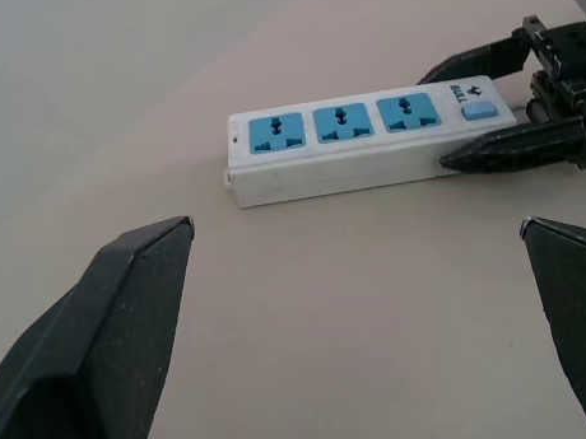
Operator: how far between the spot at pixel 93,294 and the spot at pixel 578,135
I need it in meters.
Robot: 0.274 m
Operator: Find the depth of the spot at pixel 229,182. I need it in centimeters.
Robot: 32.8 cm
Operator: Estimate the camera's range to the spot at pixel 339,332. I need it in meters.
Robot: 0.249 m
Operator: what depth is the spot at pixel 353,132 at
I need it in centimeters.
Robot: 29.8 cm
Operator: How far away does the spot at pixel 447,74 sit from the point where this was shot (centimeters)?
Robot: 32.6 cm
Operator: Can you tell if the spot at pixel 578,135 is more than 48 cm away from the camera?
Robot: No
